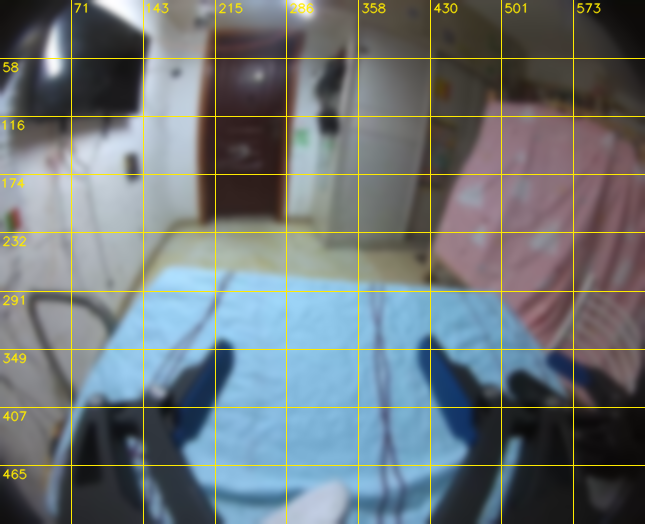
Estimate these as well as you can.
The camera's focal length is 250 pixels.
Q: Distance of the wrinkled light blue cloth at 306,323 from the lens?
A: 28.4 centimeters
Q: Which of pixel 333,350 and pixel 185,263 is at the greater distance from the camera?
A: Pixel 185,263
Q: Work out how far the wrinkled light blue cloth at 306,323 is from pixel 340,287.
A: 8.7 centimeters
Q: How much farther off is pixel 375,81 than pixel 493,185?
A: 21.9 centimeters
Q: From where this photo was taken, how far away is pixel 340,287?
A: 35.1 centimeters
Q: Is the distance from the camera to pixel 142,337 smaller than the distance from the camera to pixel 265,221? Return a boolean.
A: True
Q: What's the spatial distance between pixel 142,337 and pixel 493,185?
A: 176.6 centimeters
